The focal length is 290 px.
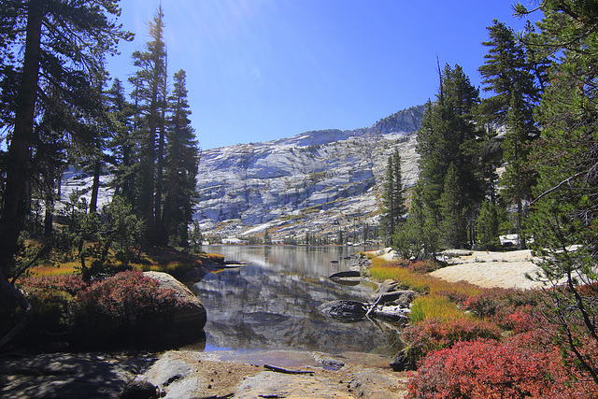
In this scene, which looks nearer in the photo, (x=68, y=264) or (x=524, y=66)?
(x=68, y=264)

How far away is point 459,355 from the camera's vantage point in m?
6.17

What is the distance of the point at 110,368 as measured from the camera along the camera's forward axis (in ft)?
25.1

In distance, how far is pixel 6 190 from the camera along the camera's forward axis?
32.9 feet

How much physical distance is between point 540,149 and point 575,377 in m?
6.23

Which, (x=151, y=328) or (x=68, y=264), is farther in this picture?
(x=68, y=264)

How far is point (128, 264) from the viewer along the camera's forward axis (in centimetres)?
1956

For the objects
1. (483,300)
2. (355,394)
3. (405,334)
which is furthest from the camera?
(483,300)

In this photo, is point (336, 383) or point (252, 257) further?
point (252, 257)

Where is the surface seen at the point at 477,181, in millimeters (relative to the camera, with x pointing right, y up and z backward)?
(21544, 2138, -35438)

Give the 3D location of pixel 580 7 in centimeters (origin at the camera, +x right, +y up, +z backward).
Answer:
(581, 395, -607)

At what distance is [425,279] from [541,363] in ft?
57.0

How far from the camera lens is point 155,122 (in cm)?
3125

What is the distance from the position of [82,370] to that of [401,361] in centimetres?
865

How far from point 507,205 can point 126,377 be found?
37.5 meters

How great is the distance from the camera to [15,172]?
10.0 metres

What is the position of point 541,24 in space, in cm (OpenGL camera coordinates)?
(717, 517, -870)

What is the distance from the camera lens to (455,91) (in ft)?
133

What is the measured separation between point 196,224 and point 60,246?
59818 millimetres

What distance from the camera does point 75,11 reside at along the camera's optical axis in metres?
11.2

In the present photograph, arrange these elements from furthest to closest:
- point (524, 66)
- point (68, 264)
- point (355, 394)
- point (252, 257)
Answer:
point (252, 257)
point (524, 66)
point (68, 264)
point (355, 394)

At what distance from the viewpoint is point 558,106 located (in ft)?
25.1

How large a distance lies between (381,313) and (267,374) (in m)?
9.82
